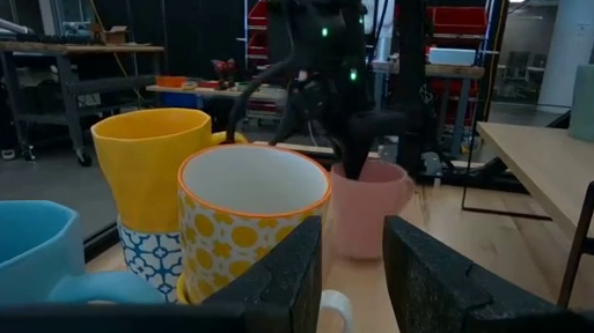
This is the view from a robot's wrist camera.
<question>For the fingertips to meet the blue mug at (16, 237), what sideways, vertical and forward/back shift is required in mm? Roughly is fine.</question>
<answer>Left 139 mm / down 23 mm / forward 39 mm</answer>
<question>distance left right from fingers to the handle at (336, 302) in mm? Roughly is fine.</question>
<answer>Left 3 mm</answer>
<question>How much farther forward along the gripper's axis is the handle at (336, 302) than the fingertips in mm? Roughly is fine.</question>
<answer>106 mm</answer>
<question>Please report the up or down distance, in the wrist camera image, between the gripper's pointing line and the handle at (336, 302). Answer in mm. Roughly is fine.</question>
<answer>Down 109 mm</answer>
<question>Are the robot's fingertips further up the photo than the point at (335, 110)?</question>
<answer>No</answer>
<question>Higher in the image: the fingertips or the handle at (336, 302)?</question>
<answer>The fingertips</answer>
